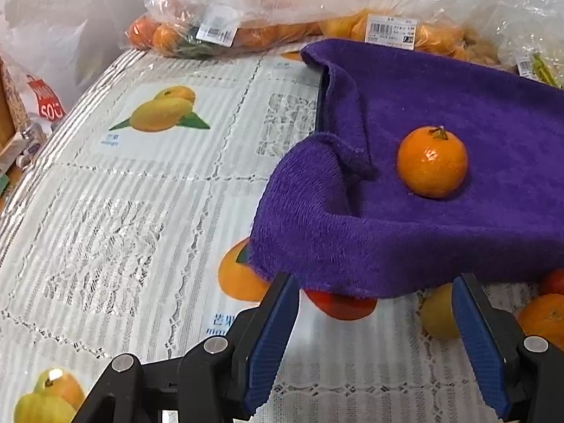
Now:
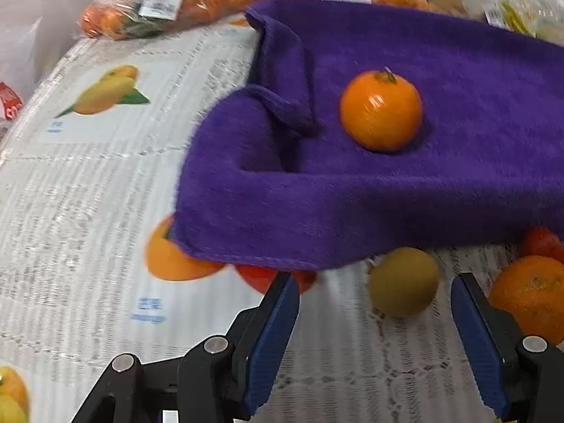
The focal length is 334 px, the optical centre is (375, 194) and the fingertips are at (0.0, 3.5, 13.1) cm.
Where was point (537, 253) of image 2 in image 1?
[555, 291]
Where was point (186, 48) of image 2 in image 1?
[240, 76]
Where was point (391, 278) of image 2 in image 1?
[438, 307]
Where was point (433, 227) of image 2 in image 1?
[473, 267]
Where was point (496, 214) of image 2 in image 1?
[524, 257]
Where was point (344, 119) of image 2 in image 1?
[400, 167]
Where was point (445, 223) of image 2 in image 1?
[482, 264]
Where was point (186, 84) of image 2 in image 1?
[245, 115]
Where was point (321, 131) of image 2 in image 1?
[377, 174]
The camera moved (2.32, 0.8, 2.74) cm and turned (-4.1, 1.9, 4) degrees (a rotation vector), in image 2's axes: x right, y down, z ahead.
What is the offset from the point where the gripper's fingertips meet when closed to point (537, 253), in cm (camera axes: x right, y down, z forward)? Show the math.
Same point in image 1: (555, 291)
Lens distortion: too large to triangulate
Depth ≈ 14.3 cm
Right of the camera ≈ 7.6 cm
Down from the camera ≈ 2.8 cm
Offset = (right, down, depth) - fingertips = (7.6, 2.8, 14.3) - (0.0, 3.5, 13.1) = (7.6, -0.7, 1.2) cm
Between the fingers? no
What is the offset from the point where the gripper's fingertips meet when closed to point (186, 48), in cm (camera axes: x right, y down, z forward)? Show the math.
Same point in image 1: (240, 76)
Lens distortion: too large to triangulate
Depth ≈ 23.0 cm
Right of the camera ≈ -16.0 cm
Down from the camera ≈ -12.4 cm
Offset = (right, down, depth) - fingertips = (-16.0, -12.4, 23.0) - (0.0, 3.5, 13.1) = (-16.0, -15.9, 9.9) cm
Between the fingers? no
